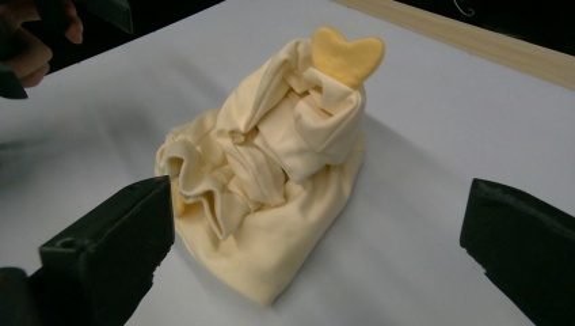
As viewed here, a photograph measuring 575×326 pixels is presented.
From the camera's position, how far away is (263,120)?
0.686 feet

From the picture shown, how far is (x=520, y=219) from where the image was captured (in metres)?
0.069

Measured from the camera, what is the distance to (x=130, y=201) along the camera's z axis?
0.231ft

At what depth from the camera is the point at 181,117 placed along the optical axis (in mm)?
334

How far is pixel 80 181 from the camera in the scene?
0.296m

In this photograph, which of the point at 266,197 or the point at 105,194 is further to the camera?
the point at 105,194

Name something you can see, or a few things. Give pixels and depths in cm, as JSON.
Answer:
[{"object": "cloth", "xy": [271, 177], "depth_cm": 20.7}]

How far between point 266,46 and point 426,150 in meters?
0.255

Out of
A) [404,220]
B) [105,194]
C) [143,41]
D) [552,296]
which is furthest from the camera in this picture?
[143,41]

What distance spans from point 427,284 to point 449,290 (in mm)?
13

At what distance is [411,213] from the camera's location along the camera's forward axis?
8.88 inches

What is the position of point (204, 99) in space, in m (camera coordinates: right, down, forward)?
(-0.098, -0.074, 0.348)

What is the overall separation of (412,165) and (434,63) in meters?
0.152

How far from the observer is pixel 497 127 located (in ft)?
0.872

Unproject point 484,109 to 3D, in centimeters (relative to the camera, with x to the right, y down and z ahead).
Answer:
(19.0, -5.1, 28.1)

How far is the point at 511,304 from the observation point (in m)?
0.180

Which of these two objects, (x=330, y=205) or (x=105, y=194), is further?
(x=105, y=194)

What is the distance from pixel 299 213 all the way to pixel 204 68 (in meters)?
0.277
